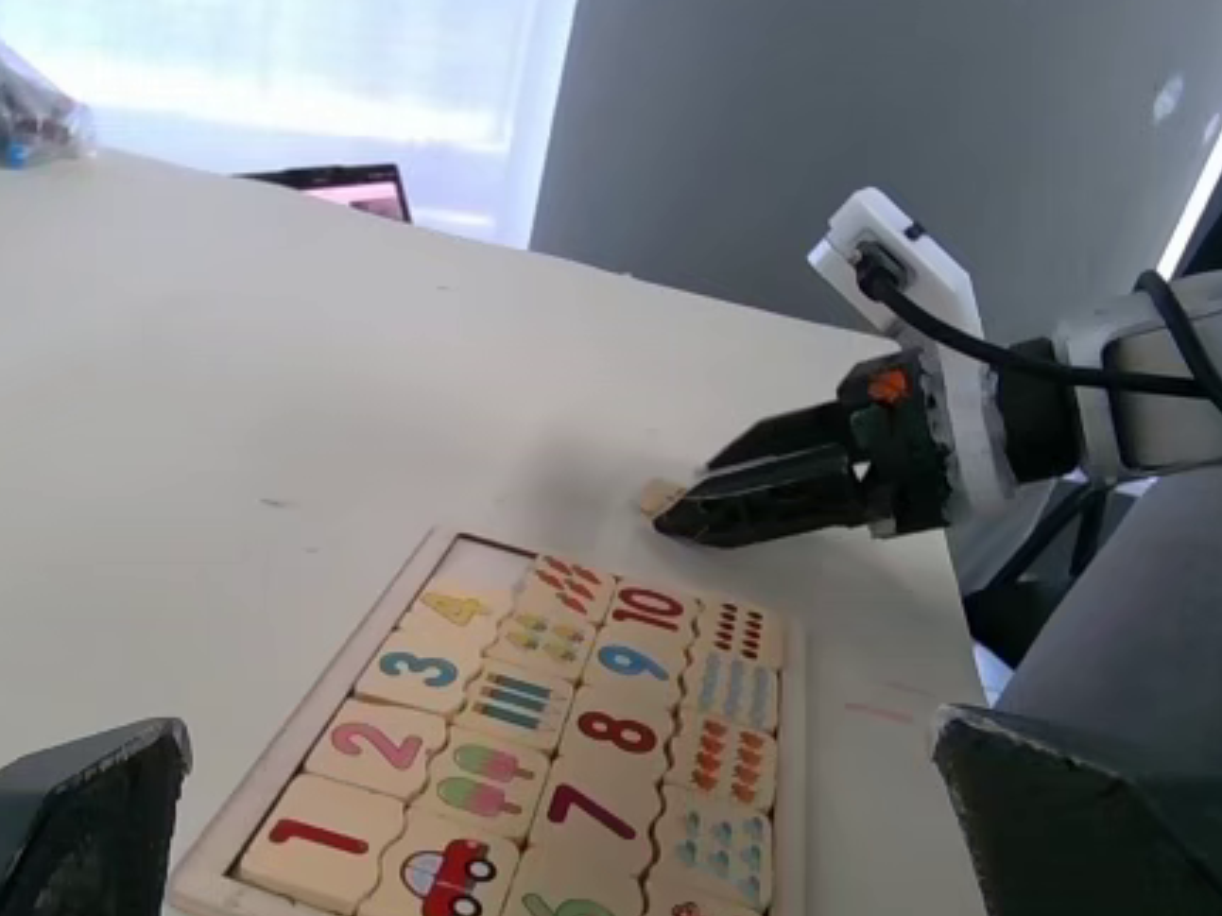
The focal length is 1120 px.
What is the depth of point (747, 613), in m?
0.376
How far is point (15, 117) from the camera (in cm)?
73.3
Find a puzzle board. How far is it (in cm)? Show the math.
Location: (525, 812)
Opposite edges: (297, 706), (804, 872)
Apparent span = √((804 - 297)² + (872 - 706)²) = 533 px
Physical span ≈ 13.4 cm
Distance from the camera = focal length · physical span / apparent span = 1120 · 13.4 / 533 = 28.2 cm
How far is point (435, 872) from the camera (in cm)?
24.7
